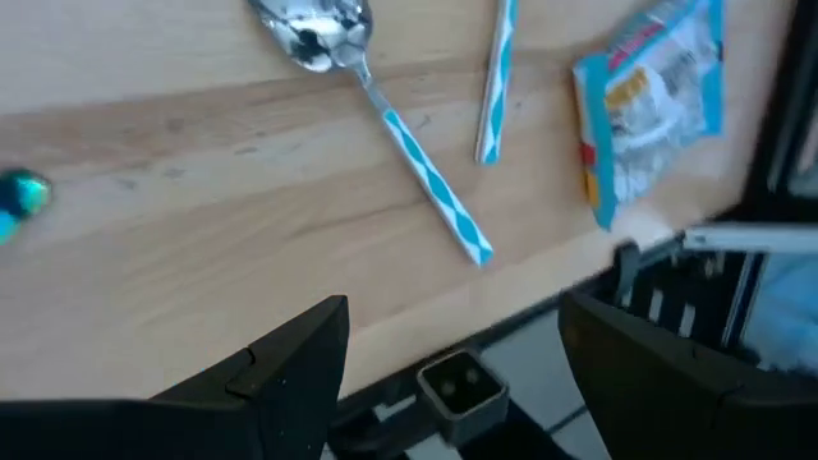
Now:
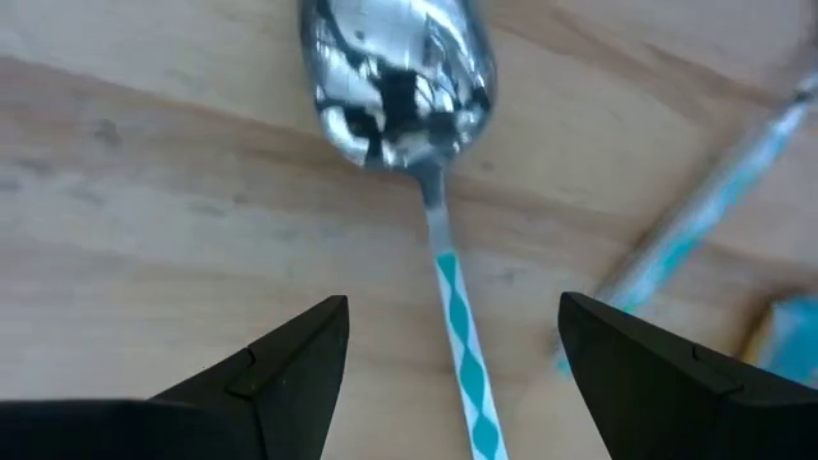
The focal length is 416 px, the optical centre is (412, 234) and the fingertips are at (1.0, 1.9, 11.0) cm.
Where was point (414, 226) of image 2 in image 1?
[359, 111]
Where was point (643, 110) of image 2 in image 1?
out of view
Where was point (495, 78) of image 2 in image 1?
[366, 3]
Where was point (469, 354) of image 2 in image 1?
[430, 171]
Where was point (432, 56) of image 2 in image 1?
[327, 3]
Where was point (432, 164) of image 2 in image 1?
[356, 61]
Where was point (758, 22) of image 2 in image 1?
out of view
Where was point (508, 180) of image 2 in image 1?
[397, 60]
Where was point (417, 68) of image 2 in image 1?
[321, 13]
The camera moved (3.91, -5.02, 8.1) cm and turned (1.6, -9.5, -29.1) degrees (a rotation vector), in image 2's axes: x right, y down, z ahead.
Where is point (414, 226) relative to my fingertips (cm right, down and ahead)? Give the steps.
In image 1: (359, 111)
Lens distortion: small
With the camera's turn undone = (359, 111) rotated by (-1.6, 9.5, 29.1) degrees = (489, 129)
Shift in y = 129 - 226 = -97 px
Pixels from centre = 129 - 234 = -105 px
Depth = (focal length × move down - pixels from centre × move ahead) / shift = (416 × (-5.02) - (-105) × 8.1) / (-97) = (-2088.32 - (-850.5)) / (-97) = -1237.82 / (-97) = 12.8 cm
Right of the camera = (x - centre x) × depth / focal length = (414 - 412) × 12.8 / 416 = 0.1 cm
Down from the camera = (y - centre y) × depth / focal length = (226 - 234) × 12.8 / 416 = -0.2 cm
Offset = (right, down, depth) - fingertips = (0.1, -0.2, 12.8) - (1.0, 1.9, 11.0) = (-0.9, -2.1, 1.8) cm
Would closing now pinch that exact spot? no
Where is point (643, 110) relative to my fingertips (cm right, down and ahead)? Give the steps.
In image 1: out of view, so can't triangulate
Estimated depth ≈ 12.0 cm
Right of the camera = (x - centre x) × depth / focal length = (643 - 412) × 12.0 / 416 = 6.7 cm
Down from the camera = (y - centre y) × depth / focal length = (110 - 234) × 12.0 / 416 = -3.6 cm
Offset = (right, down, depth) - fingertips = (6.7, -3.6, 12.0) - (1.0, 1.9, 11.0) = (5.7, -5.5, 1.0) cm
Would closing now pinch that exact spot? no
